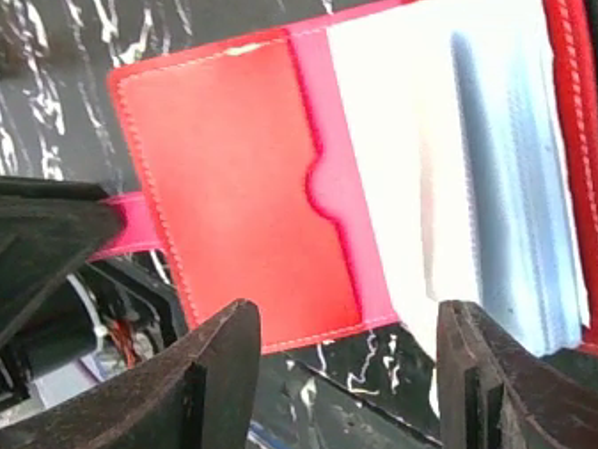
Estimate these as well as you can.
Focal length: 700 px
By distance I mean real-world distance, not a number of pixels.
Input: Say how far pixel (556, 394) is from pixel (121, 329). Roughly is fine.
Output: roughly 17 inches
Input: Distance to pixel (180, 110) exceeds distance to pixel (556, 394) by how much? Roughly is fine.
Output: roughly 5 inches
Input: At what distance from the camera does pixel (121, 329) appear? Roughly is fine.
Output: roughly 19 inches
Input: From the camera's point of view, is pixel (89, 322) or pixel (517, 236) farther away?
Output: pixel (89, 322)
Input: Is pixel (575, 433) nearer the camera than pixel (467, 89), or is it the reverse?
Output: pixel (575, 433)
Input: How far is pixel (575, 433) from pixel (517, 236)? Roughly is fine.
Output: roughly 4 inches
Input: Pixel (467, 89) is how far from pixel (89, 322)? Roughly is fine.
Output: roughly 14 inches
